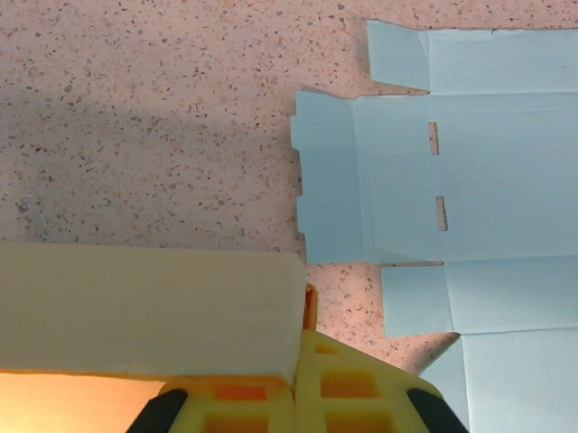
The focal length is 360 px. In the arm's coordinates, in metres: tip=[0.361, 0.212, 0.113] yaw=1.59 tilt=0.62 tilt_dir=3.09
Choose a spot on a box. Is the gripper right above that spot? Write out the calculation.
Box: pixel (144, 311)
Spot straight below the gripper: (285, 313)
Gap right in the image ~ -0.033 m
Gap up in the image ~ 0.013 m
Image right, in the arm's axes = (cos(yaw), sin(yaw)) = (cos(1.59), sin(1.59)) = (-0.019, 1.000)
Image up, in the arm's axes = (-sin(yaw), cos(yaw)) = (-1.000, -0.019)
Move = gap right * image right + gap up * image up = -0.033 * (-0.019, 1.000) + 0.013 * (-1.000, -0.019) = (-0.012, -0.033) m
New position = tip + move = (0.361, 0.212) + (-0.012, -0.033) = (0.349, 0.179) m
Distance to move = sqrt((-0.012)**2 + (-0.033)**2) = 0.035 m
Lined up (within 0.02 m)? 0.035 >= 0.02, so no
